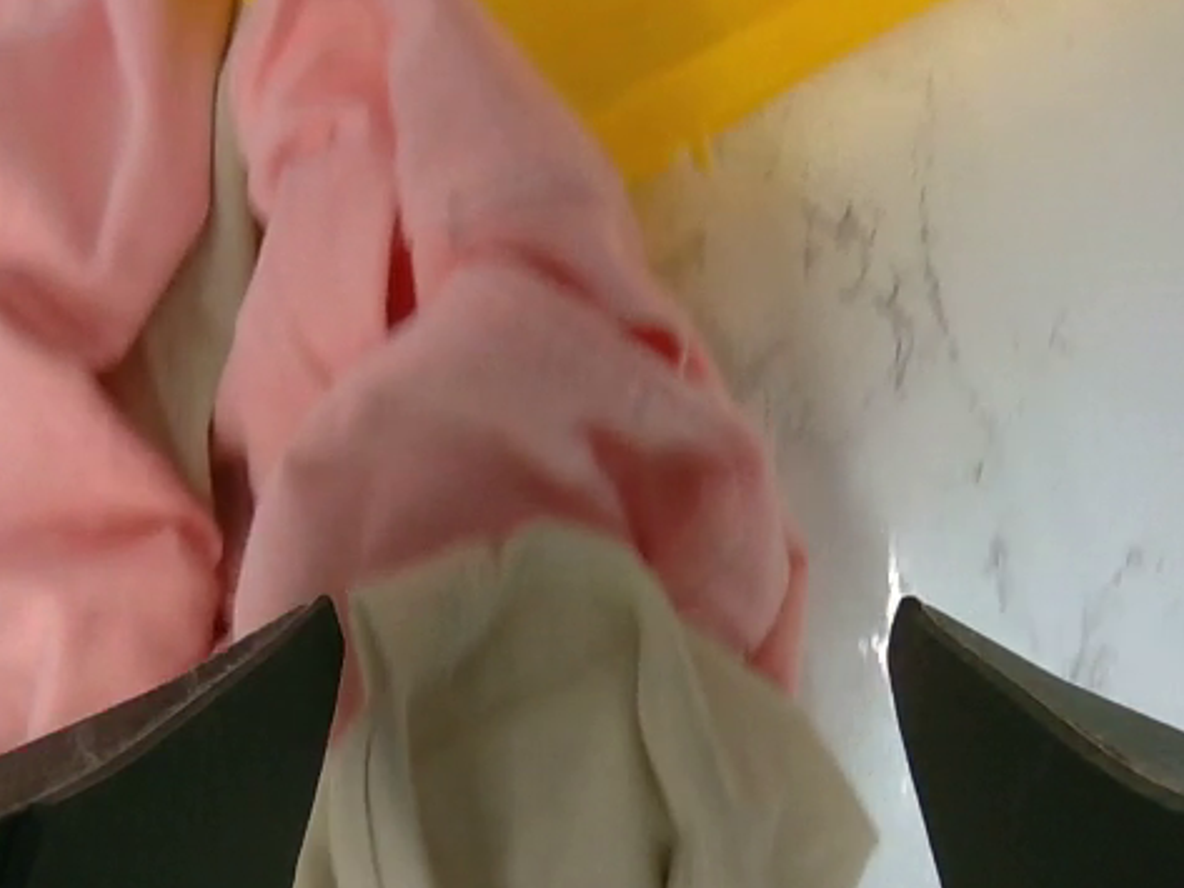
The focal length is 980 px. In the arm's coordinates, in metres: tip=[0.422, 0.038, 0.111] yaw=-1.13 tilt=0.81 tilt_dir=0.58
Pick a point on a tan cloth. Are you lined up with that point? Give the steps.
Tan cloth: at (581, 836)
Spot straight below the gripper: (628, 609)
Gap right in the picture ≈ -0.007 m
Gap up in the picture ≈ -0.039 m
Picture right, in the arm's axes = (cos(yaw), sin(yaw)) = (cos(-1.13), sin(-1.13)) = (0.427, -0.904)
Picture up, in the arm's axes = (-sin(yaw), cos(yaw)) = (0.904, 0.427)
Move = gap right × picture right + gap up × picture up = -0.007 × (0.427, -0.904) + (-0.039) × (0.904, 0.427) = (-0.038, -0.010) m
New position = tip + move = (0.422, 0.038) + (-0.038, -0.010) = (0.384, 0.028) m
Length of the move = √((-0.038)² + (-0.010)²) = 0.039 m
Lined up (within 0.02 m)? 0.039 ≥ 0.02, so no
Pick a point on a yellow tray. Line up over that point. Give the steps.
Yellow tray: at (669, 11)
Spot straight below the gripper: (628, 609)
Gap right in the picture ≈ 0.001 m
Gap up in the picture ≈ 0.129 m
Picture right, in the arm's axes = (cos(yaw), sin(yaw)) = (cos(-1.13), sin(-1.13)) = (0.427, -0.904)
Picture up, in the arm's axes = (-sin(yaw), cos(yaw)) = (0.904, 0.427)
Move = gap right × picture right + gap up × picture up = 0.001 × (0.427, -0.904) + 0.129 × (0.904, 0.427) = (0.117, 0.054) m
New position = tip + move = (0.422, 0.038) + (0.117, 0.054) = (0.539, 0.092) m
Length of the move = √(0.117² + 0.054²) = 0.129 m
Already lined up (within 0.02 m)? 0.129 ≥ 0.02, so no
